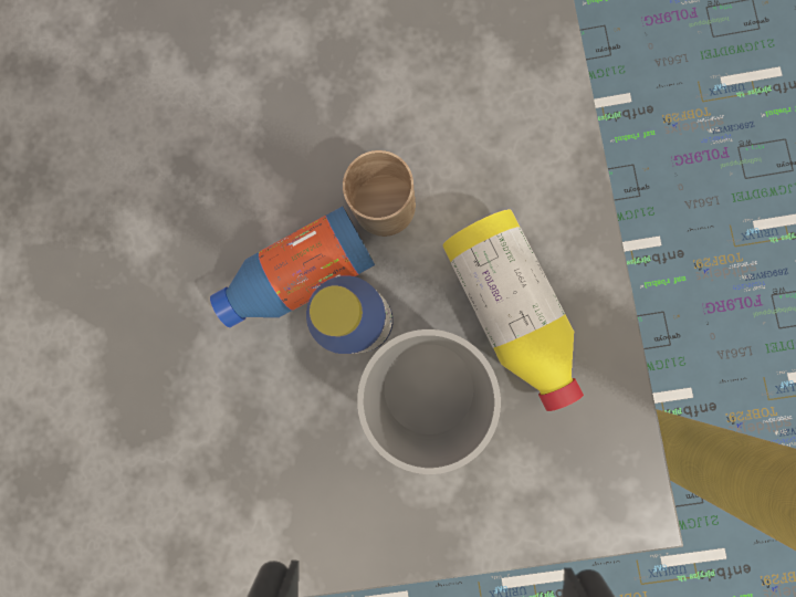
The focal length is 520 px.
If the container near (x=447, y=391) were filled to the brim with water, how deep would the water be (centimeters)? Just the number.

9.1

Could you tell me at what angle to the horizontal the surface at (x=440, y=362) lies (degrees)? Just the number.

0

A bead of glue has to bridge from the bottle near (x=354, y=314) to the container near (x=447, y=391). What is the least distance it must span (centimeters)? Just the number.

0.7

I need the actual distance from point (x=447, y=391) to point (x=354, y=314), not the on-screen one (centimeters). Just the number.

14.4

